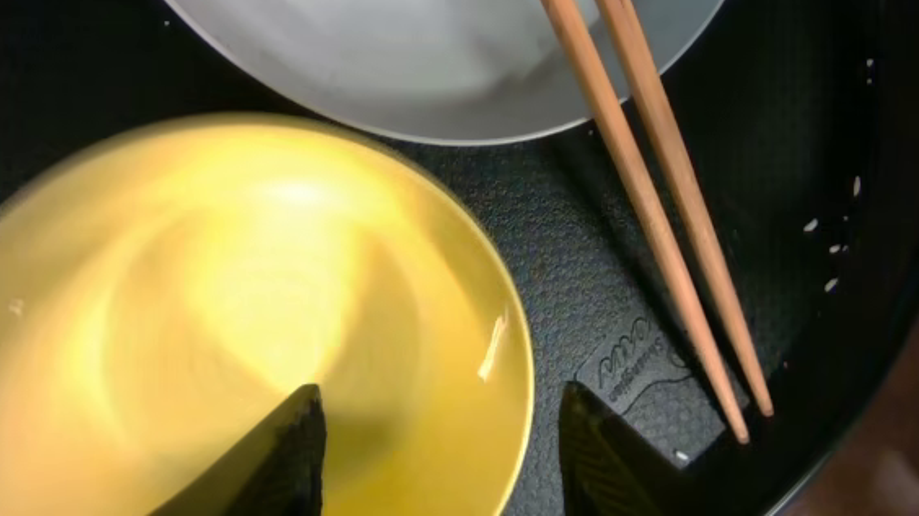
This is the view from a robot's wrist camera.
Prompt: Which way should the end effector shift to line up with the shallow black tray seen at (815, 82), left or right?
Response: right

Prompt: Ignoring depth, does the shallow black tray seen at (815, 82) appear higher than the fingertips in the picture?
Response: yes

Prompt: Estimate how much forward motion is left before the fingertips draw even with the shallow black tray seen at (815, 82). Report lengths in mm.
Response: 125 mm

